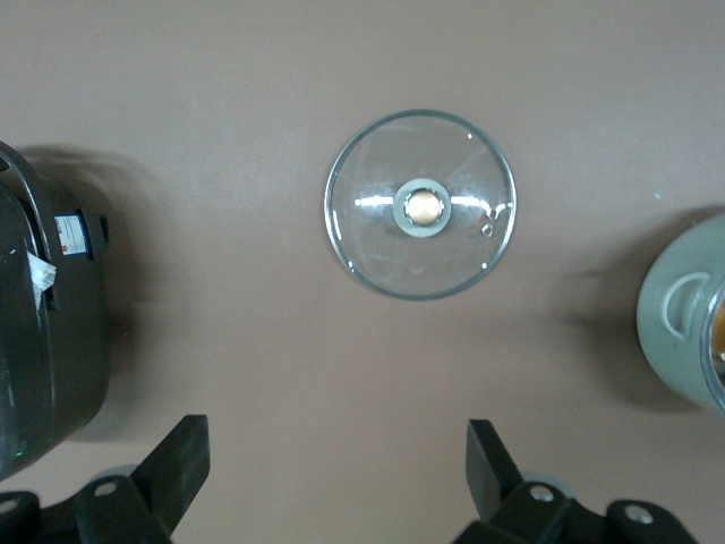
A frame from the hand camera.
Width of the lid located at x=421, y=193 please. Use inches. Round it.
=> 10 inches.
